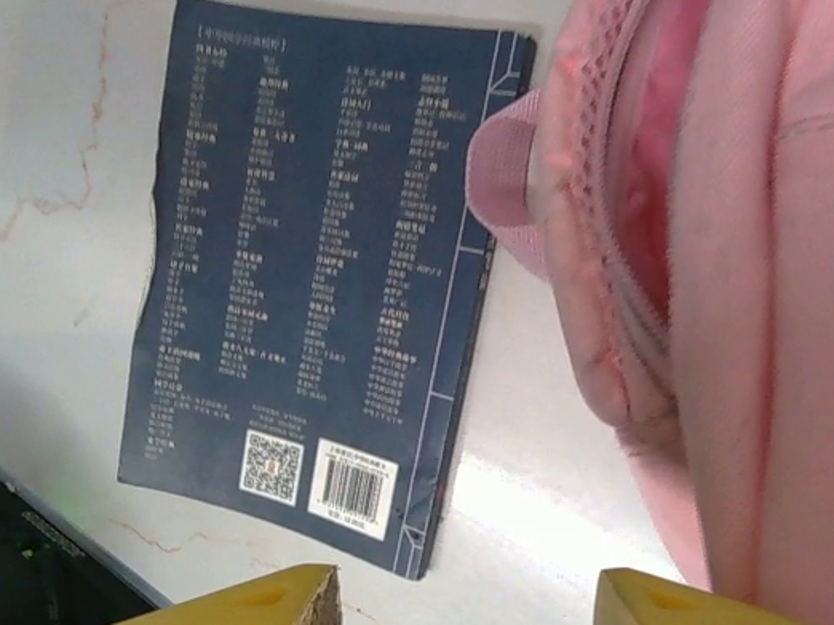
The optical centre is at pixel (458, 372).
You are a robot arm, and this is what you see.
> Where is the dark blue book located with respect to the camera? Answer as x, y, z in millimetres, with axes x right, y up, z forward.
(-47, 34, 223)
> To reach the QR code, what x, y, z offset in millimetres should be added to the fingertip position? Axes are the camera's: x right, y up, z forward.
(-73, -2, 148)
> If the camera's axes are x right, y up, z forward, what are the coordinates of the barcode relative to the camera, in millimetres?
(-37, -43, 232)
